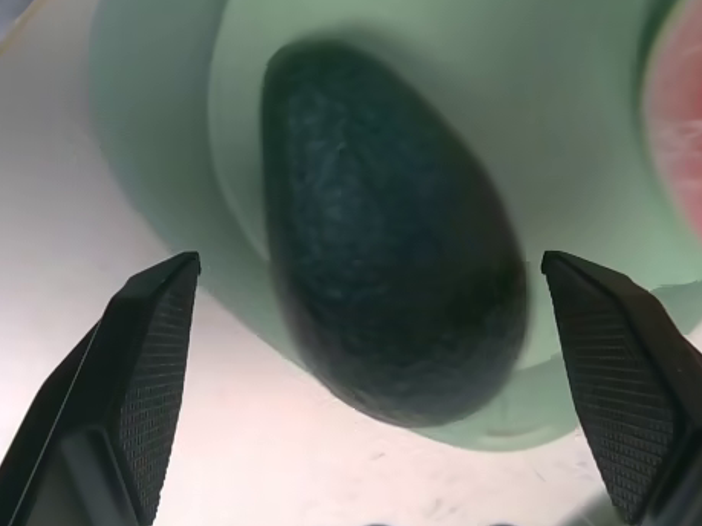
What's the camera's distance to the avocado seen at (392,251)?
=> 13.2 centimeters
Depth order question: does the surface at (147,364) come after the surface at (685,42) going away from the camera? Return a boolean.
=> False
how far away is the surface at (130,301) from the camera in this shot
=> 10.0 centimeters
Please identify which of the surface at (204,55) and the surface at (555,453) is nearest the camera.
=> The surface at (204,55)
